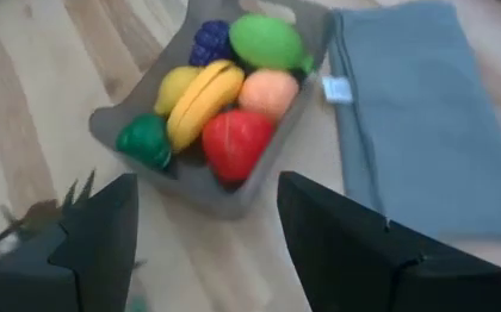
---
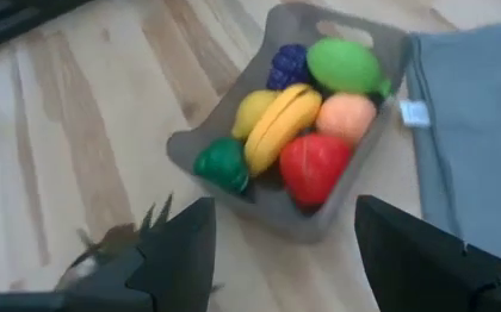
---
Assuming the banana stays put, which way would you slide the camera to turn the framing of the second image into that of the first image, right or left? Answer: Right
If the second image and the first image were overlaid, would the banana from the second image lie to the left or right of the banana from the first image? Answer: Right
